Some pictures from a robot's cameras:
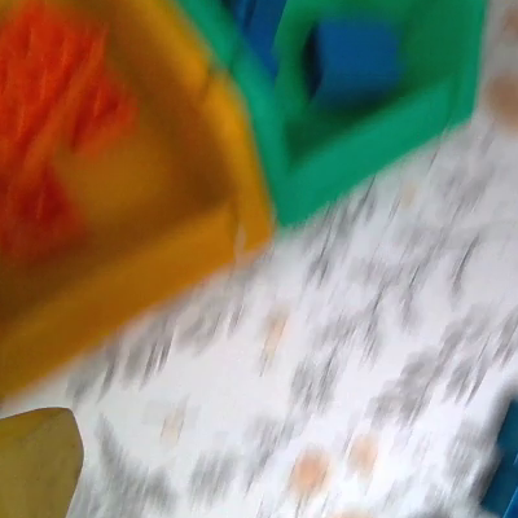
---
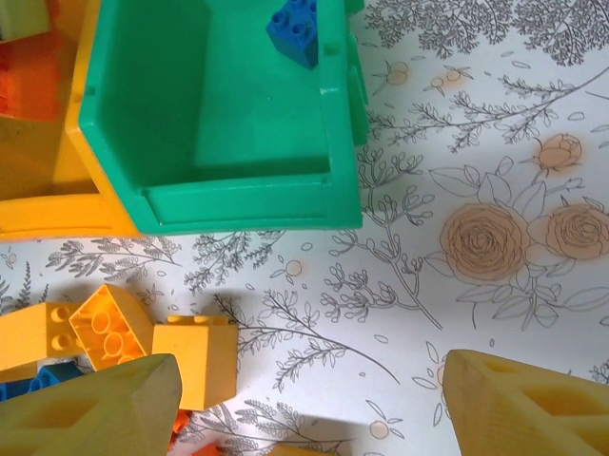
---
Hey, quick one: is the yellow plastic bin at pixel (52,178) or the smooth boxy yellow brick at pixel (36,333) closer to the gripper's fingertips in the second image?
The smooth boxy yellow brick.

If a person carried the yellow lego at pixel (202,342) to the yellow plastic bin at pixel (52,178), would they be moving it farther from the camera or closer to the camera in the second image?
Farther.

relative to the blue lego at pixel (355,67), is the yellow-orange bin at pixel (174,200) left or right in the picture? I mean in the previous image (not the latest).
Left.

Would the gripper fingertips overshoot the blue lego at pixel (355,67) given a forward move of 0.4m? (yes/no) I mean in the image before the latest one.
Yes.

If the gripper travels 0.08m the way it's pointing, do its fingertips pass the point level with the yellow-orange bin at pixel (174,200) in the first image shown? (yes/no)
No.

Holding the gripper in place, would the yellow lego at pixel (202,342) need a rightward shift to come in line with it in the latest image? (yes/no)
Yes.

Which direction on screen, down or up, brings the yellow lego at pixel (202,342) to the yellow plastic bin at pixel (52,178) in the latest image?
Up.

